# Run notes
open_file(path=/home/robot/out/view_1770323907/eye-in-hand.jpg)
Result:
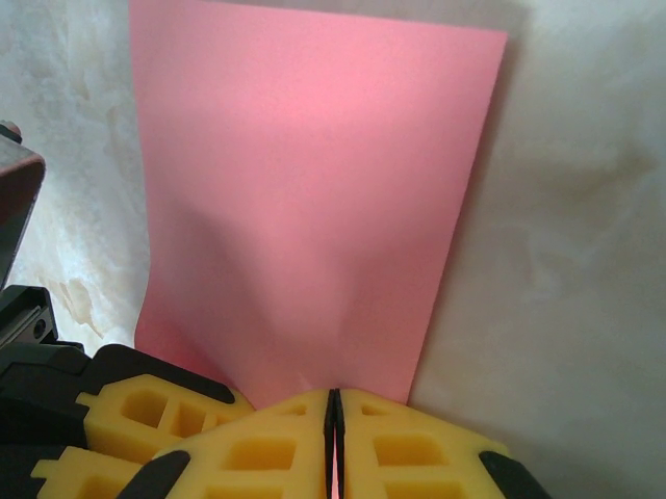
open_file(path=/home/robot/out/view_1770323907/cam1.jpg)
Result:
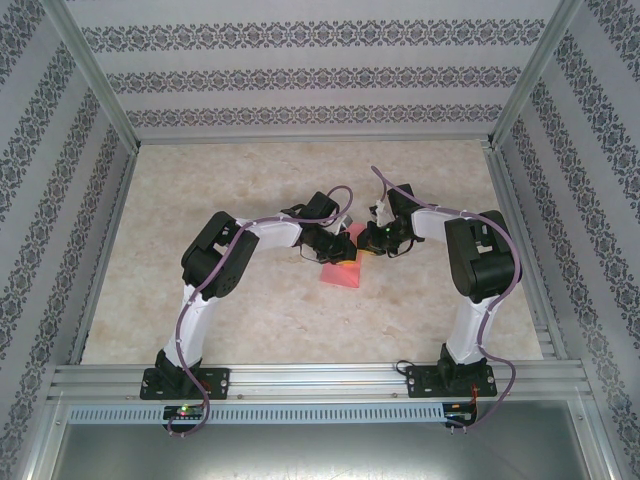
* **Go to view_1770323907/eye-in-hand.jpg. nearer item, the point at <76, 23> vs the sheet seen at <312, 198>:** The sheet seen at <312, 198>.
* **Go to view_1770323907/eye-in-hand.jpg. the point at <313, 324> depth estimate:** 0.093m.
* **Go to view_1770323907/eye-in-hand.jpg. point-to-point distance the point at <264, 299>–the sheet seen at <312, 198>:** 0.032m.
